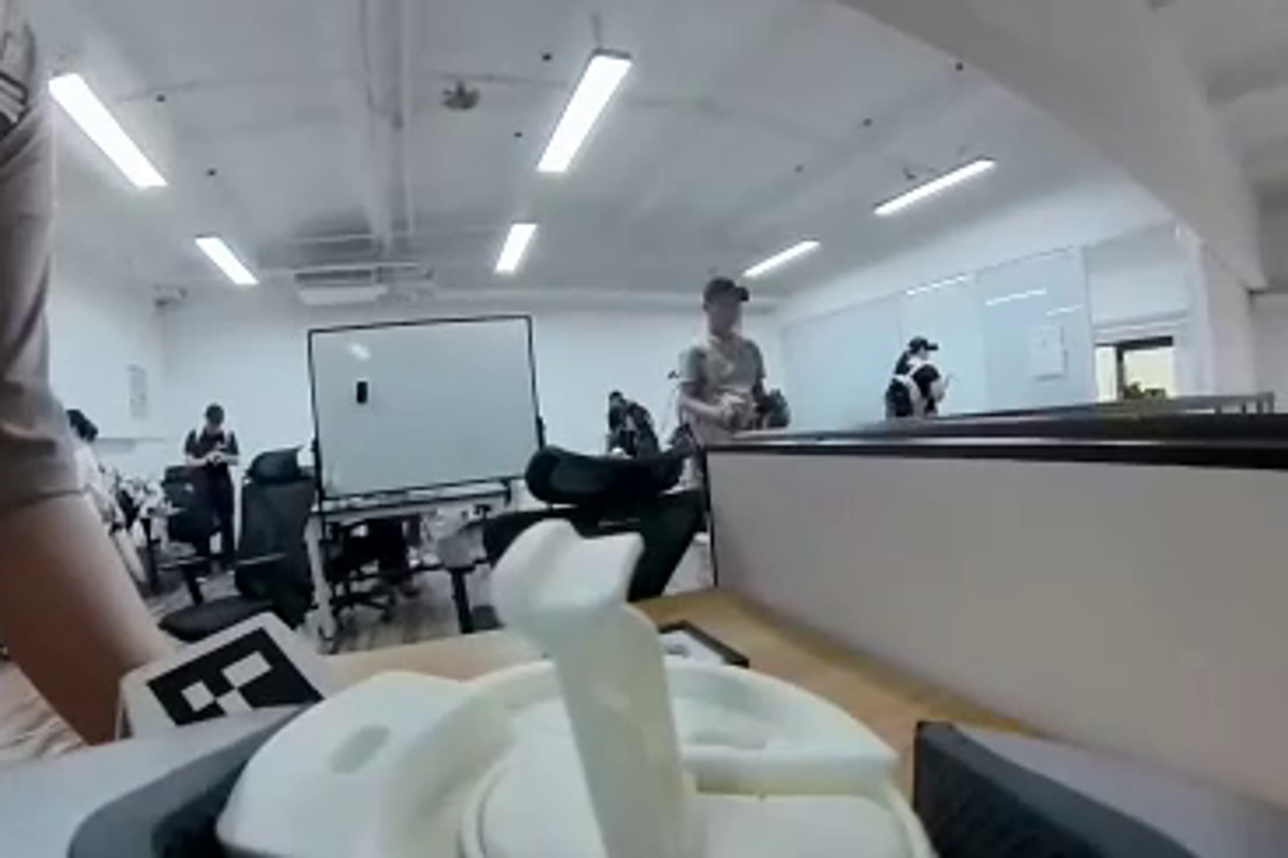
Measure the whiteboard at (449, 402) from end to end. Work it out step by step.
Actual span ≈ 119.3 cm
Edge pixels: (316, 415), (535, 395)
Apparent span = sqrt((535 - 316)^2 + (415 - 395)^2) = 220 px
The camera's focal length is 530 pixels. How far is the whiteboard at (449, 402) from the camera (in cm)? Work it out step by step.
Depth = focal length * actual span / apparent span = 530 * 119.3 / 220 = 287.4 cm
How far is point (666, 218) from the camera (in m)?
6.117
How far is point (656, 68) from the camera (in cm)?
336.6
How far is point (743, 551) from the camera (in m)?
0.854
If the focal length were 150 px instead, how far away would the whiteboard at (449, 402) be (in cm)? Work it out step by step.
Depth = focal length * actual span / apparent span = 150 * 119.3 / 220 = 81.3 cm
